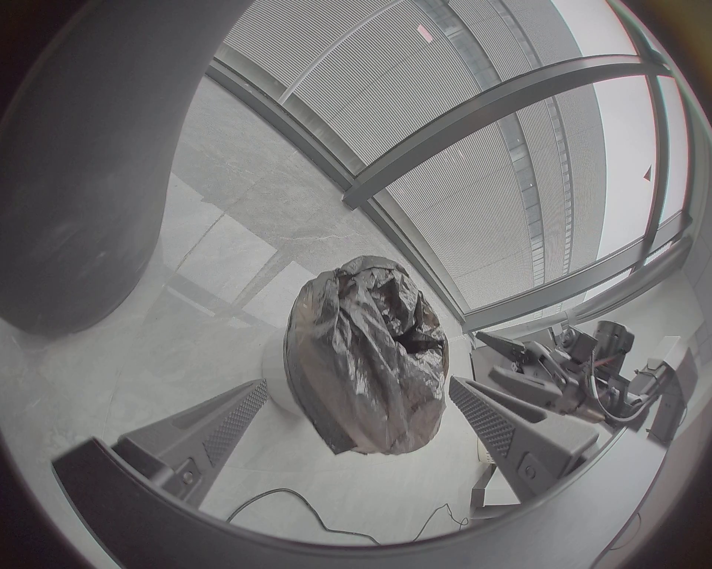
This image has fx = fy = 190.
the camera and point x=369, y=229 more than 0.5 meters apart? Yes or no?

Yes.

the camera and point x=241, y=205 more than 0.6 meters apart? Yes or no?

No.

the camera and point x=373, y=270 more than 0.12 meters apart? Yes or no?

Yes.

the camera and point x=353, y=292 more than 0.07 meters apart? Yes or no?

Yes.

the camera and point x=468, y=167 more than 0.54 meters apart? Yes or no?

Yes.

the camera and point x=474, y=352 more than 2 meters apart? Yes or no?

No.

